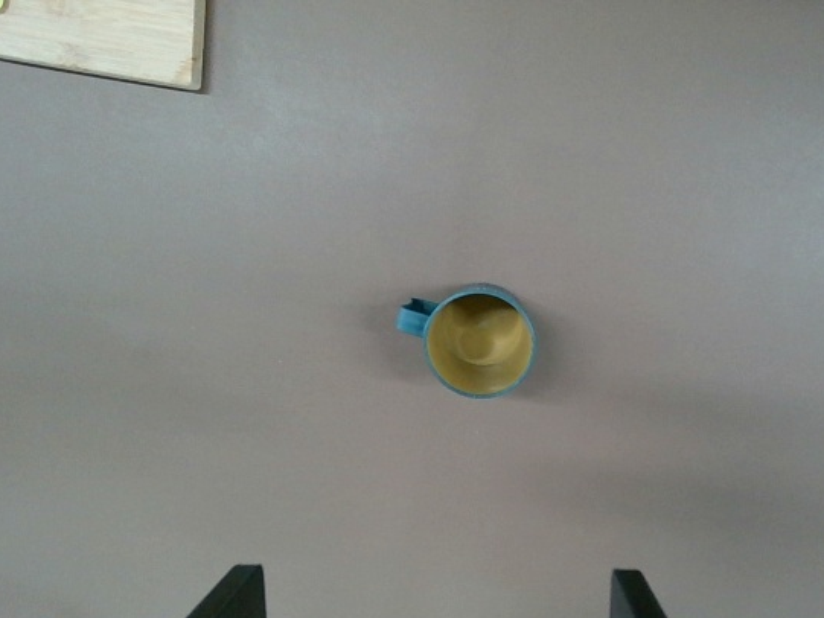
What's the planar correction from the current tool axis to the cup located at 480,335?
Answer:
0.5 in to the right / 1.8 in up
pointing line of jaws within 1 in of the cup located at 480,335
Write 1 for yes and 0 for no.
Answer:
0
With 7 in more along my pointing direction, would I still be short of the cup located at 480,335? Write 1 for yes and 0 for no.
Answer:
1
